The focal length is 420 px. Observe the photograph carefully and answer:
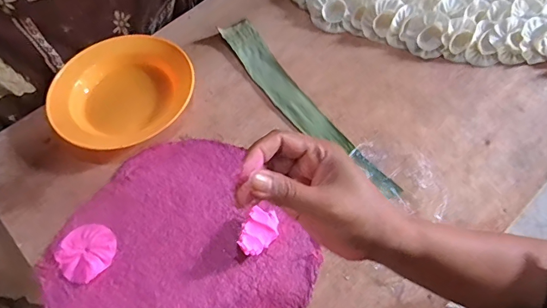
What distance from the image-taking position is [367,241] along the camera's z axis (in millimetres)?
292

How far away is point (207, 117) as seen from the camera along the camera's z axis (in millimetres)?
667

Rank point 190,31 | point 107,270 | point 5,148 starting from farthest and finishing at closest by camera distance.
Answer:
point 190,31 → point 5,148 → point 107,270

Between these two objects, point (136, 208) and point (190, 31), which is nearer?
point (136, 208)

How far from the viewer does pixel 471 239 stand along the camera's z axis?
1.141 feet

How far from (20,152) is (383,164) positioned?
0.550 m

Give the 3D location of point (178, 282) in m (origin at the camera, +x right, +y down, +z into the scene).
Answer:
(-0.120, 0.164, 0.538)

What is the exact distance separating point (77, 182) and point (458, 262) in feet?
1.762

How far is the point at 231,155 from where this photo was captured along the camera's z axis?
2.046ft

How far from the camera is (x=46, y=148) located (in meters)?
0.666

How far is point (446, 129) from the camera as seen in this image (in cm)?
62.2

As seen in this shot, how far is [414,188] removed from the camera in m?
0.568

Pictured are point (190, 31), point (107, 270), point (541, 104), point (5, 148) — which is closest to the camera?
point (107, 270)

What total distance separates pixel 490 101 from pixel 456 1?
183 mm

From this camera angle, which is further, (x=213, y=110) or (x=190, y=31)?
(x=190, y=31)

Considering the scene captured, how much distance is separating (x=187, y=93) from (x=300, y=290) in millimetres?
361

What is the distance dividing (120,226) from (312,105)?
330 mm

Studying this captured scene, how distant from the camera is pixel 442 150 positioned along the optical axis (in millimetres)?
602

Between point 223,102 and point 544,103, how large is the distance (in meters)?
0.498

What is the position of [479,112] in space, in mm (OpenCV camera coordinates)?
(322, -63, 632)

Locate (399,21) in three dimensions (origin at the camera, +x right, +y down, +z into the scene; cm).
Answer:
(21.2, -22.0, 69.4)

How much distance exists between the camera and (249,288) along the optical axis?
1.728 ft

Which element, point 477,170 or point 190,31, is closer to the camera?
point 477,170
